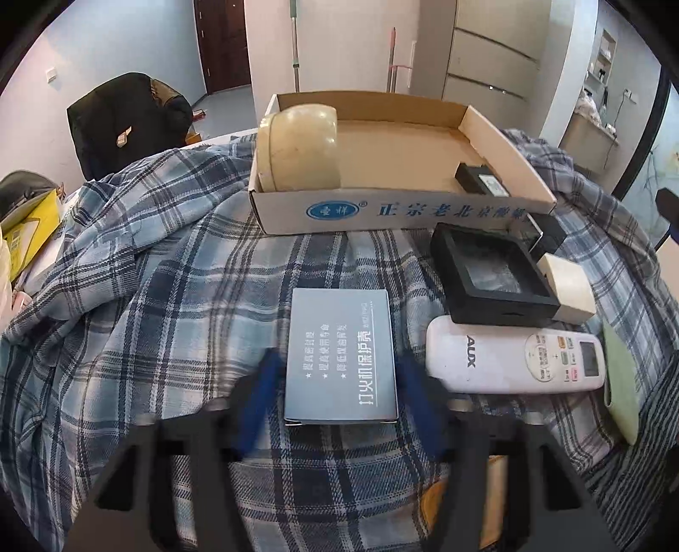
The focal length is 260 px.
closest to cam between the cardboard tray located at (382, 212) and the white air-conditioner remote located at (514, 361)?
the white air-conditioner remote
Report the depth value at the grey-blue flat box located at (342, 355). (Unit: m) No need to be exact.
0.11 meters
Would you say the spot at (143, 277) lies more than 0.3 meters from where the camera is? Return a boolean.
false
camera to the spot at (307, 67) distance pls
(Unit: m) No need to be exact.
1.05 meters
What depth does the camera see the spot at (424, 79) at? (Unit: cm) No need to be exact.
100 centimeters
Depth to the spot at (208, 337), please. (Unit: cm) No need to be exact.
13 centimeters
